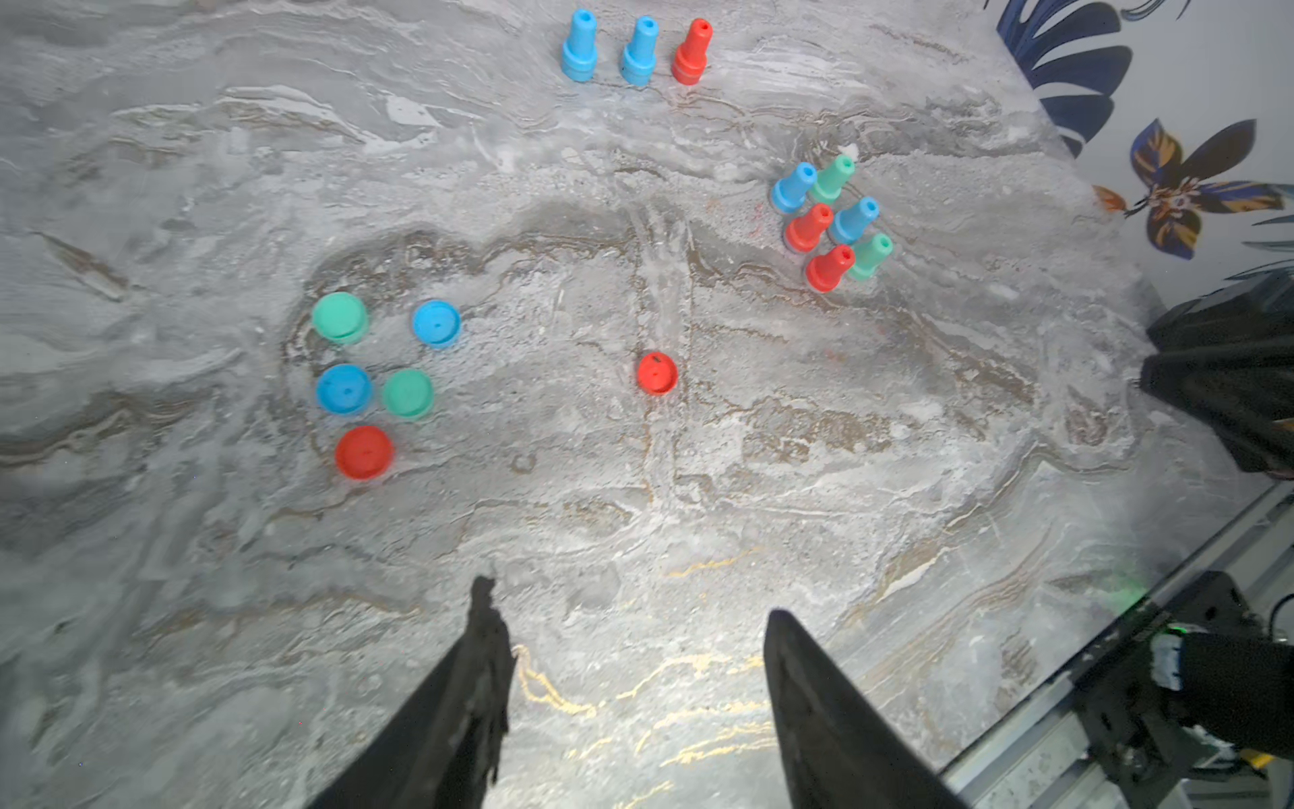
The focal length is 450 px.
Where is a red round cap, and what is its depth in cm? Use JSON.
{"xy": [366, 450], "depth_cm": 23.6}
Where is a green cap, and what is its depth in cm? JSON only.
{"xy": [406, 392], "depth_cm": 25.1}
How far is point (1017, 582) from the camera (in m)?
0.322
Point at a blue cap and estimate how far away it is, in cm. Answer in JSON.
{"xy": [344, 389], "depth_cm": 24.4}
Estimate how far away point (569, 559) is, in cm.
25.4
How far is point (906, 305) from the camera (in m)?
0.366
